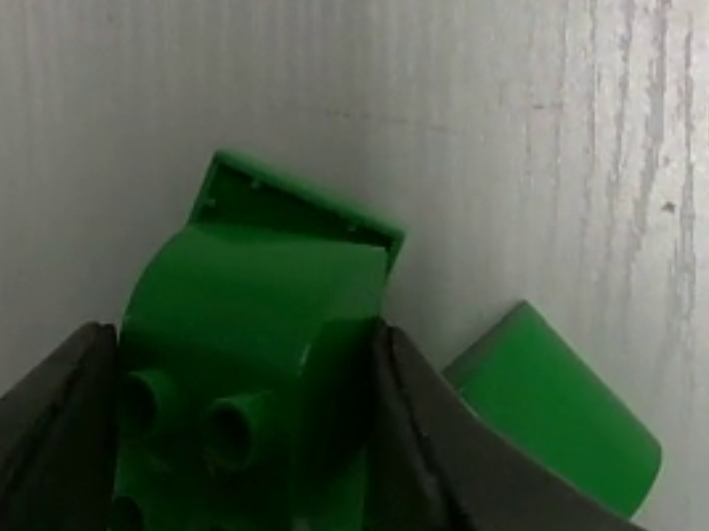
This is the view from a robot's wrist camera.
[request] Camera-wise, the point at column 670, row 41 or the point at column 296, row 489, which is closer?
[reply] The point at column 296, row 489
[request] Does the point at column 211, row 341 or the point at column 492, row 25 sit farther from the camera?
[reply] The point at column 492, row 25
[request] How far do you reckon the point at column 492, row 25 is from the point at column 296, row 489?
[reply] 0.08 metres
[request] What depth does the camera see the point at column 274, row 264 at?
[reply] 0.14 metres
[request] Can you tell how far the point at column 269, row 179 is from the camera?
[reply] 0.16 metres
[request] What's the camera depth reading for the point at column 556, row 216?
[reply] 0.16 metres
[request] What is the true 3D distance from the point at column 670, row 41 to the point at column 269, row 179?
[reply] 0.06 metres
